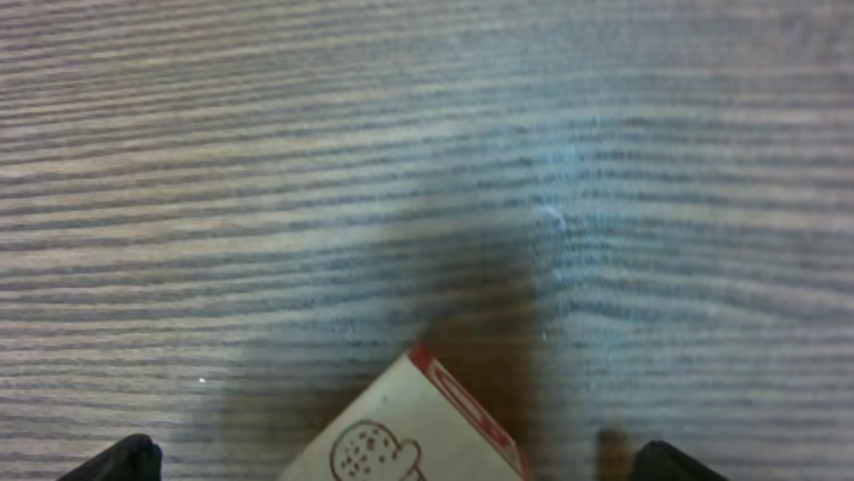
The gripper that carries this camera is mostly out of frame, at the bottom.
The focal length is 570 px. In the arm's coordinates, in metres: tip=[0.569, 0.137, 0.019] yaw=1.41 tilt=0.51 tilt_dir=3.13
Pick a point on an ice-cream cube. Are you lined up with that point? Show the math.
Ice-cream cube: pixel (407, 473)
Where the gripper would land: (409, 470)
Offset right in the image ≈ 0.001 m
Offset up in the image ≈ 0.002 m
Image right, in the arm's axes = (cos(yaw), sin(yaw)) = (cos(1.41), sin(1.41)) = (0.160, 0.987)
Image up, in the arm's axes = (-sin(yaw), cos(yaw)) = (-0.987, 0.160)
Move = offset right · image right + offset up · image up = 0.001 · (0.160, 0.987) + 0.002 · (-0.987, 0.160) = (-0.002, 0.001) m
New position = tip + move = (0.569, 0.137) + (-0.002, 0.001) = (0.567, 0.138) m
Length of the move = √((-0.002)² + 0.001²) = 0.002 m
Lined up (within 0.02 m)? 0.002 < 0.02, so yes
